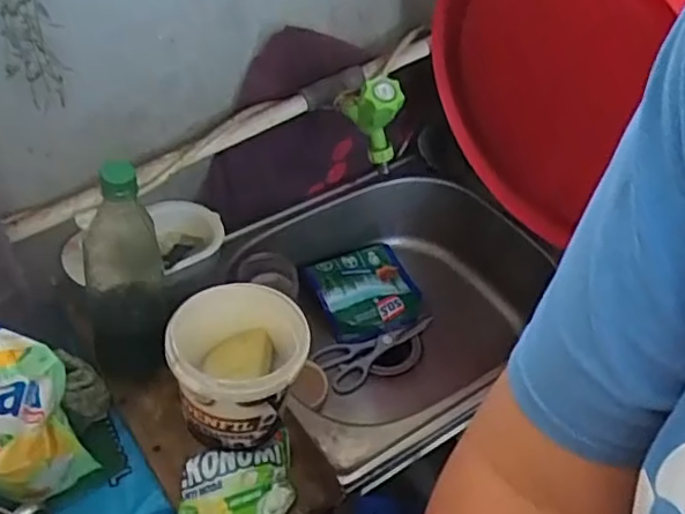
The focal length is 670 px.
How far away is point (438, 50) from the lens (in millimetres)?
833

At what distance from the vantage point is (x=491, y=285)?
1019 mm

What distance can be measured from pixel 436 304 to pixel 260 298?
1.400 feet

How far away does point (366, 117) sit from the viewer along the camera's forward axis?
766mm

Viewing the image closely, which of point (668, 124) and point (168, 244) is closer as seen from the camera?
point (668, 124)

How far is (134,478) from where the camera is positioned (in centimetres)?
66.5

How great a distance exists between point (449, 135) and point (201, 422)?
1.913ft

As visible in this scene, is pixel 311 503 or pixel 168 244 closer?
pixel 311 503

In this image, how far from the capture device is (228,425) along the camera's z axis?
641 mm

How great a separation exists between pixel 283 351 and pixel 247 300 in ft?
0.24

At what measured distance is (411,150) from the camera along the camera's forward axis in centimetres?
101.2

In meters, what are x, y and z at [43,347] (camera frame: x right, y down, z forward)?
(-0.244, 0.073, 0.536)

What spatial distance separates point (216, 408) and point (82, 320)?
22.2 cm

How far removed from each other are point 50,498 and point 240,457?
0.19 metres

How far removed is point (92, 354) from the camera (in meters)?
0.72

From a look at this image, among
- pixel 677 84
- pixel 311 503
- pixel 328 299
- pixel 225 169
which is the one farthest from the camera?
pixel 328 299

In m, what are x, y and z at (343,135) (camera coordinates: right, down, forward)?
(0.001, -0.170, 0.953)

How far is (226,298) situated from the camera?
0.68m

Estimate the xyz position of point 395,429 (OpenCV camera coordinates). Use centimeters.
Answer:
(5.9, 19.2, 75.0)

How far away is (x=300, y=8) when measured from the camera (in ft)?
2.93

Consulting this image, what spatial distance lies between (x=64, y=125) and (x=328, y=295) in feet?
1.52

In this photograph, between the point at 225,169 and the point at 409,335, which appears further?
the point at 409,335

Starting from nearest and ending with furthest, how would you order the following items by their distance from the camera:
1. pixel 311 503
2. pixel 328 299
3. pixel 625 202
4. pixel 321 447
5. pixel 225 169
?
1. pixel 625 202
2. pixel 311 503
3. pixel 321 447
4. pixel 225 169
5. pixel 328 299
